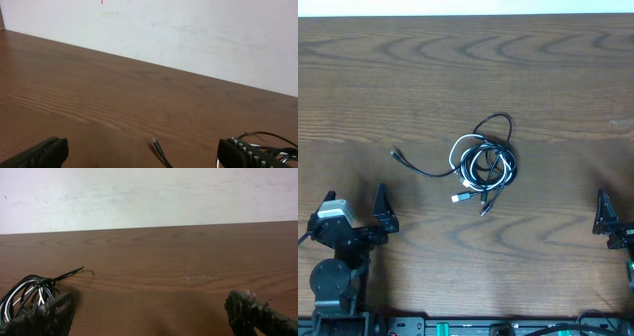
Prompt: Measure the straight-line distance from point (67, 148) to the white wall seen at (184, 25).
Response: 51.9 centimeters

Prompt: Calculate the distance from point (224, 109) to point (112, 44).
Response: 41.3 centimeters

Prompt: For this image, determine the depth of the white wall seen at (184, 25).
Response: 53.4 centimeters

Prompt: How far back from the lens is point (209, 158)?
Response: 30.0 centimeters

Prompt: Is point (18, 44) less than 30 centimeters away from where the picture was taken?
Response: no

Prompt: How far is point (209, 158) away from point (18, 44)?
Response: 61.8 centimeters

